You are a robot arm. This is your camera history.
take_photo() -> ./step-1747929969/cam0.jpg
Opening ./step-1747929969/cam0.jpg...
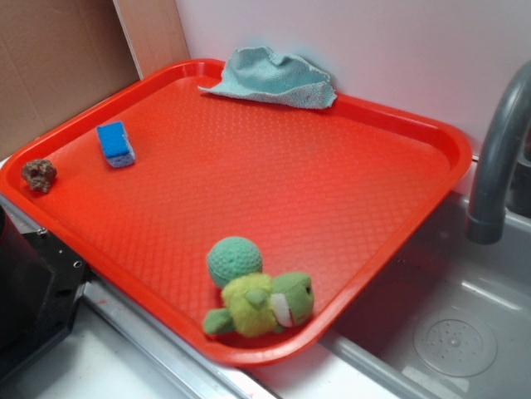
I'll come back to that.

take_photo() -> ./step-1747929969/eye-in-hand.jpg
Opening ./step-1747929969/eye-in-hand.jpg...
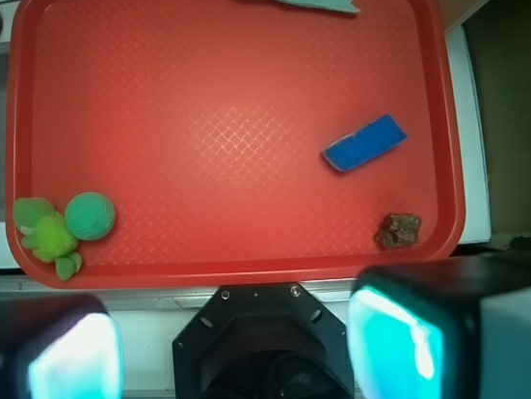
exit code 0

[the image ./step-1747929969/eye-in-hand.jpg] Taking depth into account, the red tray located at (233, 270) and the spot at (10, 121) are 25 centimetres apart.
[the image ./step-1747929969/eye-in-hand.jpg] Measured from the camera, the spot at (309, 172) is 30 centimetres away.
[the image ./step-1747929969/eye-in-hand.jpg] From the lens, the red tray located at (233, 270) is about 27 centimetres away.
